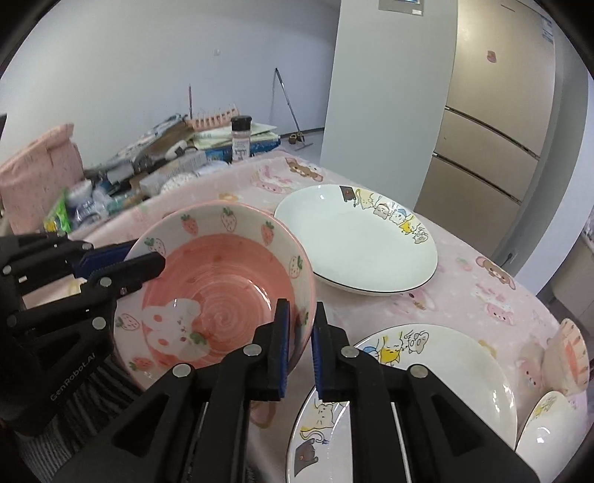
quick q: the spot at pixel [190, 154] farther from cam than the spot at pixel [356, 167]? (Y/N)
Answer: N.
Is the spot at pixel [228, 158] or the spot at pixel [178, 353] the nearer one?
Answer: spot at pixel [178, 353]
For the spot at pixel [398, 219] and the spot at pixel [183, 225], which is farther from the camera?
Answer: spot at pixel [398, 219]
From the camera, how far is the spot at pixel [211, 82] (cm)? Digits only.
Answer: 181.6
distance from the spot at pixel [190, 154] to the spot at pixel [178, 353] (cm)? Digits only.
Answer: 36.0
